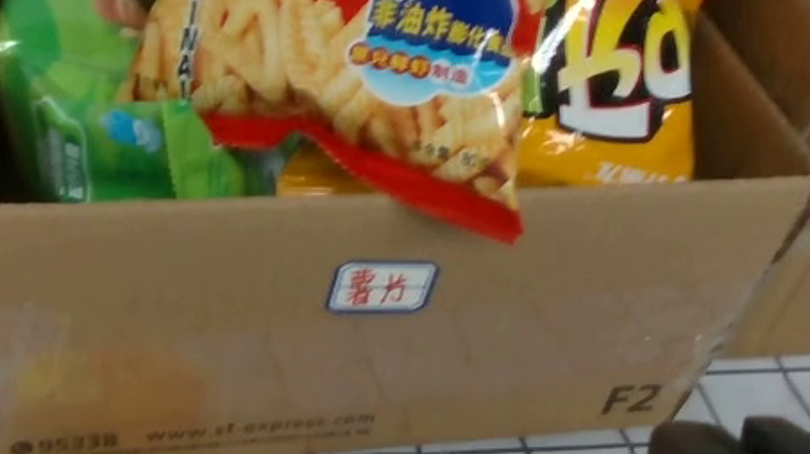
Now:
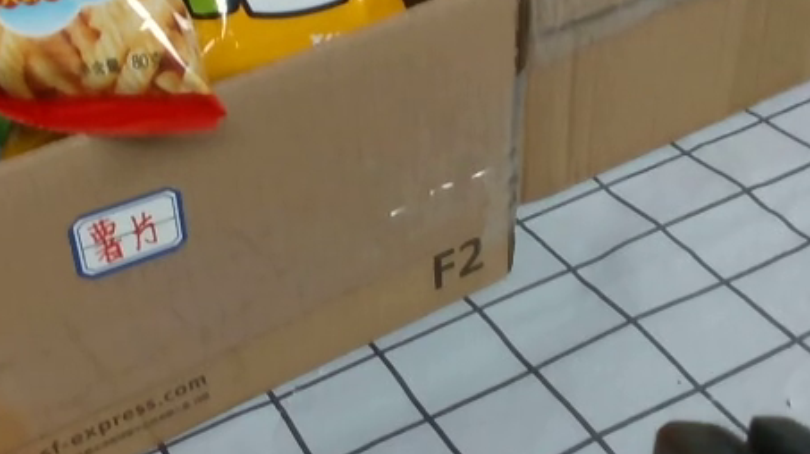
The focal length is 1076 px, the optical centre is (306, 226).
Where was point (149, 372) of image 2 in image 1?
[335, 398]
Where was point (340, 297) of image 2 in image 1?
[520, 393]
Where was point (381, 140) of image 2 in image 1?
[628, 283]
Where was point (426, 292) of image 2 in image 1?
[591, 413]
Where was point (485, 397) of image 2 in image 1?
out of view
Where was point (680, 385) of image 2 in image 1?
out of view
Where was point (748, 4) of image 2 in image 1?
out of view
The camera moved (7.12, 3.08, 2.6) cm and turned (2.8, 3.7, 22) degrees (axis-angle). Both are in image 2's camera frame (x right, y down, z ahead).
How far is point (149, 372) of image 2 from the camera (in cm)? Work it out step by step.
Same point in image 1: (335, 398)
Lens distortion: small
Without the rotation = (335, 398) rotated by (-2.8, -3.7, -22) degrees = (340, 440)
Shift in x = 340 − 149 = 191 px
Pixels from centre = 340 − 306 = 34 px
Depth = (focal length × move right − pixels from centre × move ahead) ÷ shift = (1076 × 7.12 − 34 × 2.6) ÷ 191 = (7661.12 − 88.4) ÷ 191 = 7572.72 ÷ 191 = 39.6 cm
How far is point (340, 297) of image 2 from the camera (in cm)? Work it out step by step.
Same point in image 1: (520, 393)
Lens distortion: small
Without the rotation = (520, 393) rotated by (-2.8, -3.7, -22) degrees = (508, 365)
Shift in x = 508 − 340 = 168 px
Pixels from centre = 508 − 306 = 202 px
Depth = (focal length × move right − pixels from centre × move ahead) ÷ shift = (1076 × 7.12 − 202 × 2.6) ÷ 168 = (7661.12 − 525.2) ÷ 168 = 7135.92 ÷ 168 = 42.5 cm
